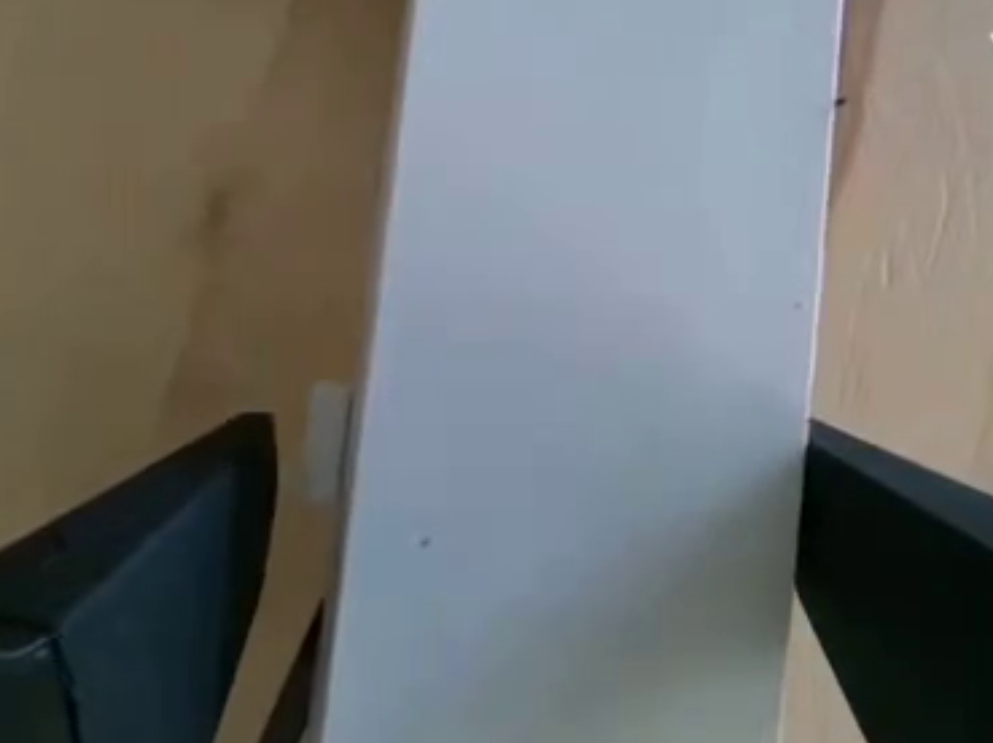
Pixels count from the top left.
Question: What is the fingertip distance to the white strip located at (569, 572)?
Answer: It measures 2.7 cm.

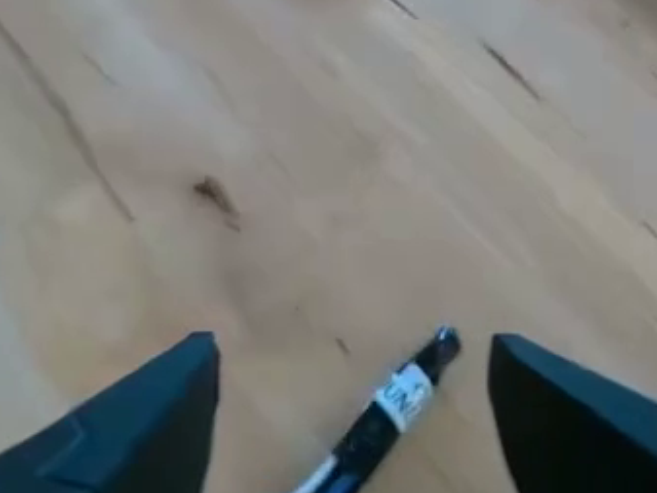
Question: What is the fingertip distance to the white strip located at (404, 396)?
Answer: It measures 6.4 cm.

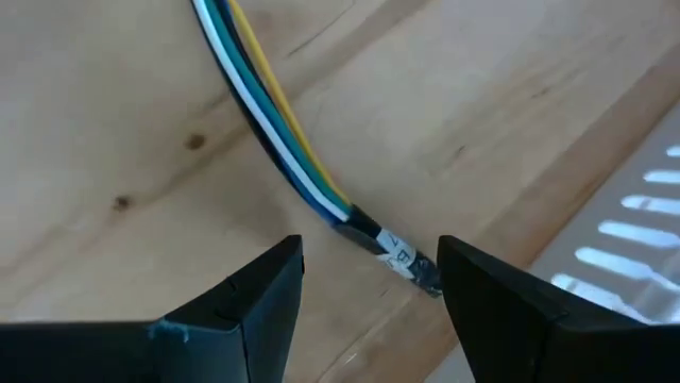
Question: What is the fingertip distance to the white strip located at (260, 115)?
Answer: It measures 5.3 cm.

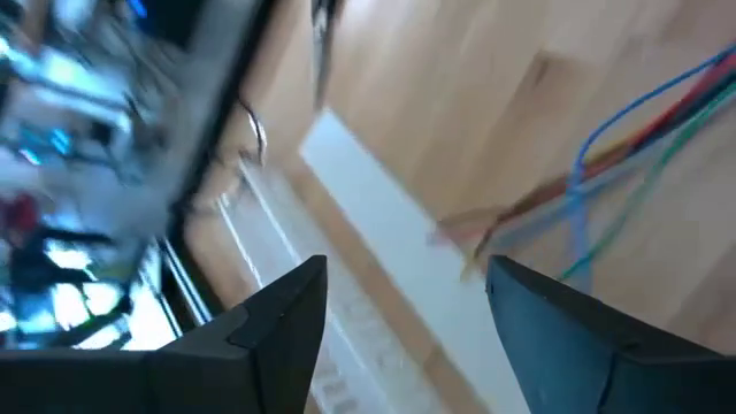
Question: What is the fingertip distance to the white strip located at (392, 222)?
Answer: It measures 18.1 cm.

